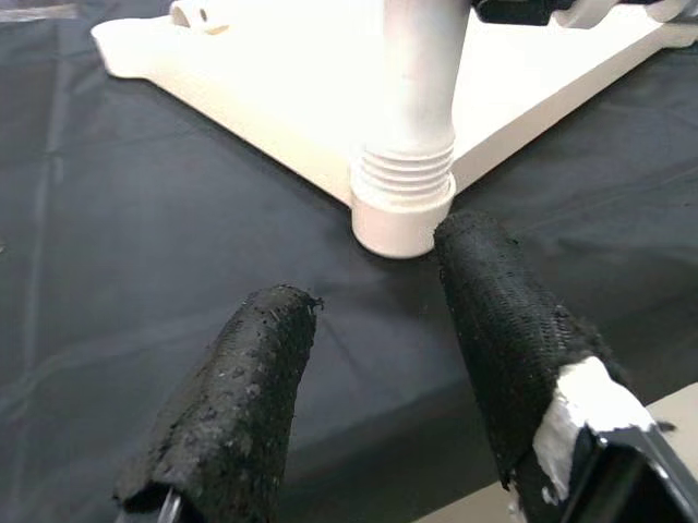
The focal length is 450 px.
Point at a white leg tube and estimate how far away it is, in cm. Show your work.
Pixel: (404, 185)
Edges: (369, 124), (453, 130)
Apparent size = √((453 − 369)² + (130 − 124)²) = 84 px
Real size ≈ 3.5 cm
Distance from the camera = focal length × real size / apparent size = 450 × 3.5 / 84 = 18.8 cm
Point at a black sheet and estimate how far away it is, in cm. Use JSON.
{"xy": [144, 220], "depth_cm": 24.7}
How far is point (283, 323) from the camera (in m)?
0.08
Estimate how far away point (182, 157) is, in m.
0.29
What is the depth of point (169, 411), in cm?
6.3
